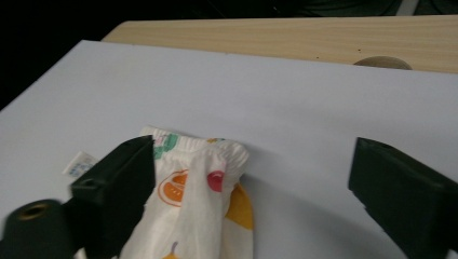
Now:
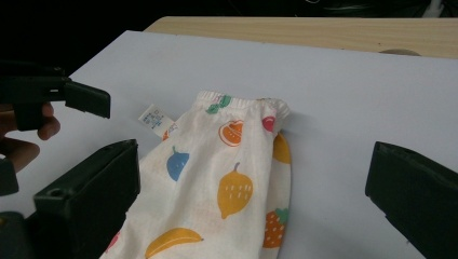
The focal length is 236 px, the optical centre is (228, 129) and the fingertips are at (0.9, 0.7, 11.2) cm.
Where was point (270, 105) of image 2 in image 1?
[220, 152]
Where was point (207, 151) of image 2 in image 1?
[147, 216]
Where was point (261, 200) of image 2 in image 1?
out of view
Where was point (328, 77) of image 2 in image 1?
[299, 99]
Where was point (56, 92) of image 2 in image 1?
out of view
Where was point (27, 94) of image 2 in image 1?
out of view
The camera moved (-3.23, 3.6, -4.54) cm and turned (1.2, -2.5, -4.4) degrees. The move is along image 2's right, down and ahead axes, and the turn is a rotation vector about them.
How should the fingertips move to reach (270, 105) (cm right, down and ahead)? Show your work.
Same point in image 1: (220, 152)
Lens distortion: small
Without the rotation = (220, 152) rotated by (-1.2, 2.5, 4.4) degrees = (228, 157)
Disparity in y = 157 - 105 = 52 px
Pixels from centre = 157 - 129 = 28 px
Depth = (focal length * move down - pixels from centre * move ahead) / disparity = (236 * 3.6 - 28 * (-4.54)) / 52 = (849.6 - (-127.12)) / 52 = 976.72 / 52 = 18.8 cm
Right of the camera = (x - centre x) * depth / focal length = (270 - 228) * 18.8 / 236 = 3.3 cm
Down from the camera = (y - centre y) * depth / focal length = (105 - 129) * 18.8 / 236 = -1.9 cm
From the fingertips = (right, down, depth) - fingertips = (3.3, -1.9, 18.8) - (0.9, 0.7, 11.2) = (2.4, -2.6, 7.6) cm
Between the fingers? no
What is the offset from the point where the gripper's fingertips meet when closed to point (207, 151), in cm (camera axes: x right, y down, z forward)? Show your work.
Same point in image 1: (147, 216)
Lens distortion: small
Without the rotation = (147, 216) rotated by (-1.2, 2.5, 4.4) degrees = (151, 214)
Disparity in y = 214 - 151 = 63 px
Pixels from centre = 214 - 129 = 85 px
Depth = (focal length * move down - pixels from centre * move ahead) / disparity = (236 * 3.6 - 85 * (-4.54)) / 63 = (849.6 - (-385.9)) / 63 = 1235.5 / 63 = 19.6 cm
Right of the camera = (x - centre x) * depth / focal length = (207 - 228) * 19.6 / 236 = -1.7 cm
Down from the camera = (y - centre y) * depth / focal length = (151 - 129) * 19.6 / 236 = 1.8 cm
From the fingertips = (right, down, depth) - fingertips = (-1.7, 1.8, 19.6) - (0.9, 0.7, 11.2) = (-2.6, 1.1, 8.4) cm
Between the fingers? no
